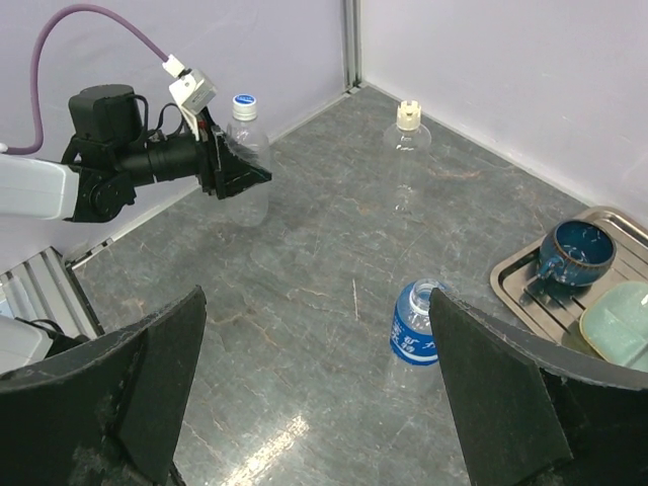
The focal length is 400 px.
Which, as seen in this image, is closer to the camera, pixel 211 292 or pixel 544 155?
pixel 211 292

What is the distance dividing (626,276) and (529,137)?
27.6 cm

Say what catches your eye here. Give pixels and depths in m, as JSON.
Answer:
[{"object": "blue-labelled bottle", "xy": [413, 329], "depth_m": 0.360}, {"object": "cream cap", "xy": [406, 113], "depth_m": 0.533}]

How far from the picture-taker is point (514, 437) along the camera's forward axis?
0.086m

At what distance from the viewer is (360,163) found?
74.6cm

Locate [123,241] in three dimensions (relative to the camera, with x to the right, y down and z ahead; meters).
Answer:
(-0.351, -0.004, 0.693)

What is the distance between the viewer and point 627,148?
0.573m

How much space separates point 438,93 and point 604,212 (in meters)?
0.368

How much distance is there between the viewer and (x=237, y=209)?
657 millimetres

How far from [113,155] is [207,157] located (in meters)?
0.107

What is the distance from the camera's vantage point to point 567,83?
586 millimetres

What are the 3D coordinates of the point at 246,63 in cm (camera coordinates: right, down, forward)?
(-14.3, -34.1, 74.4)

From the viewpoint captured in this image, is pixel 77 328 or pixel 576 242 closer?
pixel 576 242

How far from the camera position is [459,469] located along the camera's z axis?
0.442 metres

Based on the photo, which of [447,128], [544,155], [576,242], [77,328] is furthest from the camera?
[447,128]

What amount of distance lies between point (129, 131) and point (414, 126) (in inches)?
14.28

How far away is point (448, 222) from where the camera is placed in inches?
25.41

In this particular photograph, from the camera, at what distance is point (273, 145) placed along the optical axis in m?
0.801
